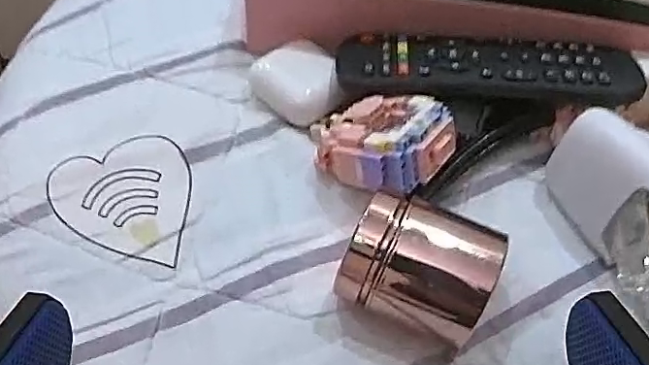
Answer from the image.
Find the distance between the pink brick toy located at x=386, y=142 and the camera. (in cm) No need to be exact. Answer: 23 cm from the camera.
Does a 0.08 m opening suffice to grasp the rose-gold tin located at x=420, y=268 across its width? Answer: Yes.
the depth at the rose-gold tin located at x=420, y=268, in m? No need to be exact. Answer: It's roughly 0.19 m from the lens.
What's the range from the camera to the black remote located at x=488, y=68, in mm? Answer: 261 mm from the camera.
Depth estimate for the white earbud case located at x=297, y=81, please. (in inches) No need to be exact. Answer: Around 11 in.
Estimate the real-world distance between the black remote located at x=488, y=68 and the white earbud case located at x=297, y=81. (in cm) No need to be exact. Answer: The distance is about 9 cm.
